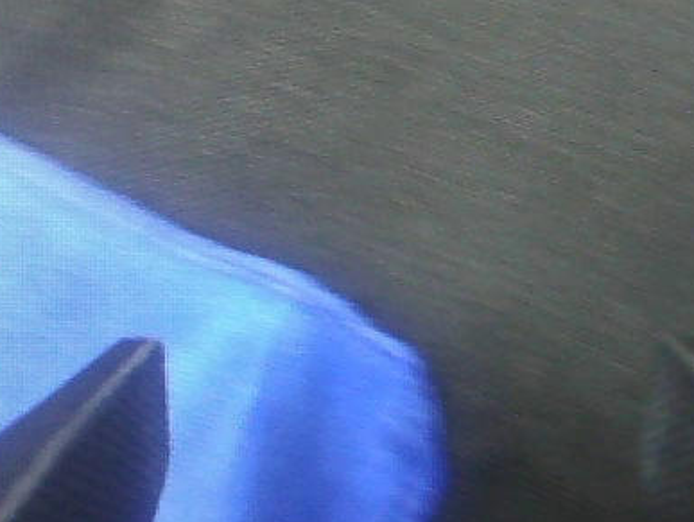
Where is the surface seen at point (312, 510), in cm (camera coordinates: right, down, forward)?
(-0.5, 4.0, 15.3)

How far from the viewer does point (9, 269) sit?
168mm

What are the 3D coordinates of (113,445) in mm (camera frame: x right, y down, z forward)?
(-25, 20, 104)

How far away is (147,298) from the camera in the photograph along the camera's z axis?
6.55 inches

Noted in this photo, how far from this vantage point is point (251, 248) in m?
0.17

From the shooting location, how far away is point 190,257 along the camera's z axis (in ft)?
0.56

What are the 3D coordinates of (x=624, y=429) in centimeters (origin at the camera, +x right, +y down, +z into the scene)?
(4.9, 3.0, 16.1)

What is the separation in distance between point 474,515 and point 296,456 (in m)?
0.03

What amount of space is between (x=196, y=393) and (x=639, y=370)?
0.260ft

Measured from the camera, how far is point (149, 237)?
0.562 feet

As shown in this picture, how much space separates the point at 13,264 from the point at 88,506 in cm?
8.2

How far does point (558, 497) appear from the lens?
0.510 feet

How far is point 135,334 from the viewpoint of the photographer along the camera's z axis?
164 millimetres

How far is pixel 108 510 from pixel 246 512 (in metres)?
0.05

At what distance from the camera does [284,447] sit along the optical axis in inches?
6.15

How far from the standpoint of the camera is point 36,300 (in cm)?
16.6
